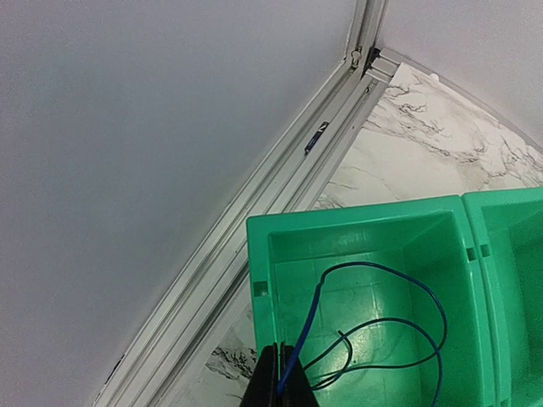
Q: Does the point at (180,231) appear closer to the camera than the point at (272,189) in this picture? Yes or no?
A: Yes
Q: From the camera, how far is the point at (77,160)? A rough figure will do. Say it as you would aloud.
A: Four inches
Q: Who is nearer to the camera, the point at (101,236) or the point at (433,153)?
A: The point at (101,236)
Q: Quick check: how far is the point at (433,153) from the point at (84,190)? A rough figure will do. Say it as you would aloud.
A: Eleven inches
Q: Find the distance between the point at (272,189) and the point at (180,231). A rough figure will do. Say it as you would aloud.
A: Four inches
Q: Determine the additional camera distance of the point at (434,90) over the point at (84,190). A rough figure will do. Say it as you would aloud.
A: Six inches
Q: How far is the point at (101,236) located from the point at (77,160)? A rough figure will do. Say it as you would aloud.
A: Two inches
